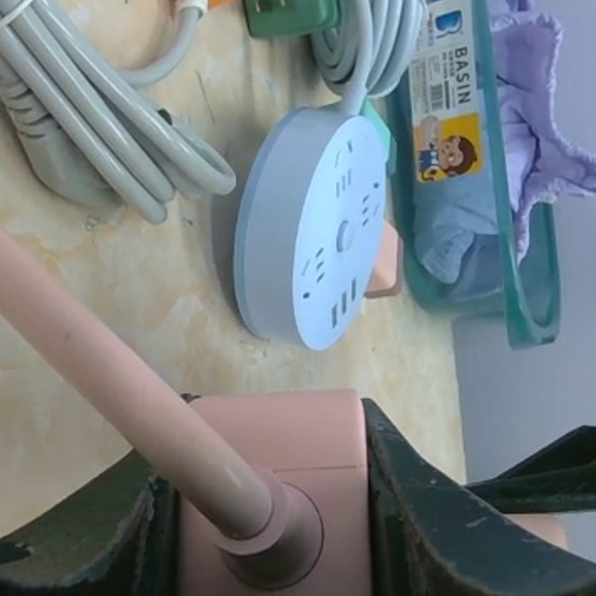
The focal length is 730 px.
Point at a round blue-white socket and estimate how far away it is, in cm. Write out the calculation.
Position in the image: (313, 190)
Endpoints: (287, 340), (333, 110)
Size in the image = √((333 - 287)² + (340 - 110)²) = 235 px
Physical size ≈ 10.0 cm
Depth = focal length · physical size / size in the image = 730 · 10.0 / 235 = 31.1 cm
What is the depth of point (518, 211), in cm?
57.2
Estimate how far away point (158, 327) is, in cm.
27.5
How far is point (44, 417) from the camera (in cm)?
22.1
